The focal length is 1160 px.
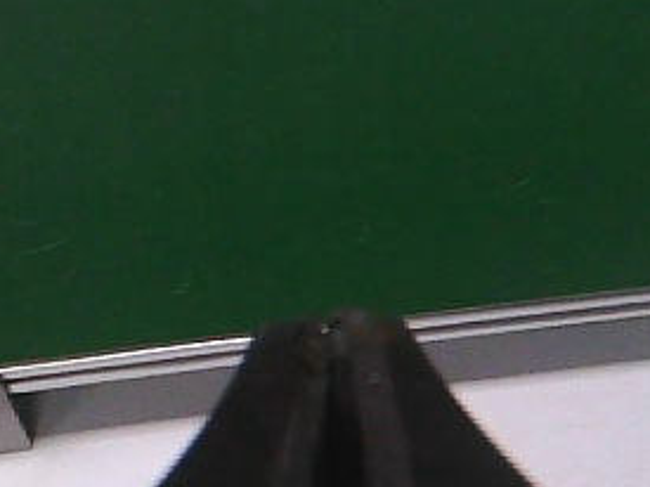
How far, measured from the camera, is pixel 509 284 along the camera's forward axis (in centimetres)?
36.7

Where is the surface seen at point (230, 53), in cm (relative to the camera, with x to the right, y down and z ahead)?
(-3.3, -6.6, 39.9)

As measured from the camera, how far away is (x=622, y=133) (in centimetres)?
39.3

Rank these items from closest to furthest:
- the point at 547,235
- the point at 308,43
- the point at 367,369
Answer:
the point at 367,369 → the point at 547,235 → the point at 308,43

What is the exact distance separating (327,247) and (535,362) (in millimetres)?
107

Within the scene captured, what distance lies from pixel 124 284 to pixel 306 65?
3.97 inches

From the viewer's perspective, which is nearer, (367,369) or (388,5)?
(367,369)

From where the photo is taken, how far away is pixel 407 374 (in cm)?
10.3

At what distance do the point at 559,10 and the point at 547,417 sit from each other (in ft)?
0.479

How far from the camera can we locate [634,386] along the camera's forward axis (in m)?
0.429

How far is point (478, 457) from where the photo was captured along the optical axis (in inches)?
3.53

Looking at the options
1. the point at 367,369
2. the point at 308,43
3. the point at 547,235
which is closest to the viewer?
the point at 367,369

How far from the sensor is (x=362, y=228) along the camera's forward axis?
0.373m

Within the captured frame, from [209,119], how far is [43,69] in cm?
6.0

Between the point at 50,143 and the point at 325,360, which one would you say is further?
the point at 50,143

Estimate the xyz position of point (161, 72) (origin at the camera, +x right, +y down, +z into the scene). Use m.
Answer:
(-0.056, -0.059, 0.394)

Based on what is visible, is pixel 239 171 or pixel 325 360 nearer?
pixel 325 360

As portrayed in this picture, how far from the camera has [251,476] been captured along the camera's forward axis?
8.8 cm

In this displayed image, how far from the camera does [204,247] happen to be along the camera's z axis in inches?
14.43

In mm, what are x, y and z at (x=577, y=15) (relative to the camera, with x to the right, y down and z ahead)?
(92, -83, 415)

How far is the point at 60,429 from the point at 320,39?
16.2 centimetres

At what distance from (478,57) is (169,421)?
16.8cm

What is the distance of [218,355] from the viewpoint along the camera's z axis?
1.171 ft
